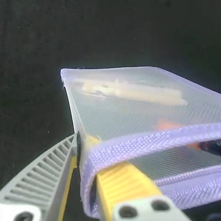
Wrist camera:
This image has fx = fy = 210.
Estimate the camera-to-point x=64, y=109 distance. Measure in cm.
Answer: 27.3 cm
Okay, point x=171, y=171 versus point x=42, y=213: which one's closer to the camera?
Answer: point x=42, y=213
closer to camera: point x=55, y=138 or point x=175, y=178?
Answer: point x=175, y=178
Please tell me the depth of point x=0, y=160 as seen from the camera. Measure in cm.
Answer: 26.2 cm
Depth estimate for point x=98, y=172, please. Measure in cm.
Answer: 9.9 cm
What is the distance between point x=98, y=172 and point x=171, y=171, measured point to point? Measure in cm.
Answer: 7.1 cm
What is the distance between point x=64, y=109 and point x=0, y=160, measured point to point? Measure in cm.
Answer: 10.3 cm
